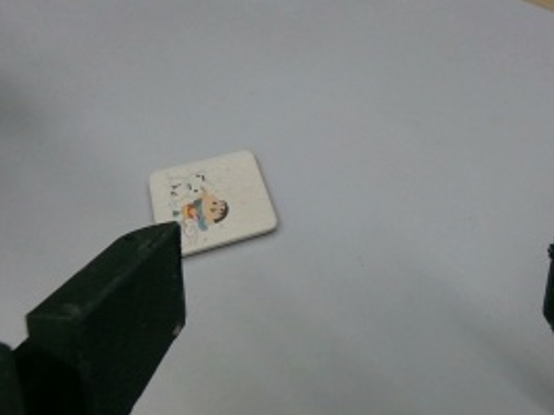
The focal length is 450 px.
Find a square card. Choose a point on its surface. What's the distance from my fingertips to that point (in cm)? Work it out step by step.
Where the fingertips would meet: at (359, 251), depth ≈ 11.2 cm
Square card: at (209, 194), depth ≈ 23.2 cm
Forward = object depth - fingertip depth = 23.2 - 11.2 = 12.0 cm
Right of the fingertips ≈ -6.7 cm
Down from the fingertips ≈ -2.0 cm
Total distance = √(forward² + right² + down²) = √(12.0² + (-6.7)² + (-2.0)²) = 13.9 cm
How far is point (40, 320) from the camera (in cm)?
6.1
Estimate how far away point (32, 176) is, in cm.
24.7
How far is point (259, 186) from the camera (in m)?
0.236
